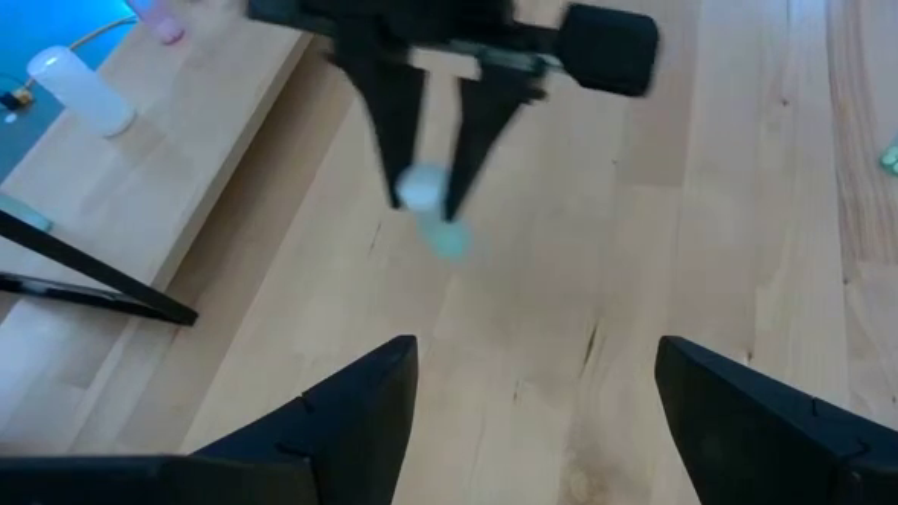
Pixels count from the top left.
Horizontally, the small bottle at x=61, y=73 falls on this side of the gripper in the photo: left
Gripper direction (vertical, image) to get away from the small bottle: down.
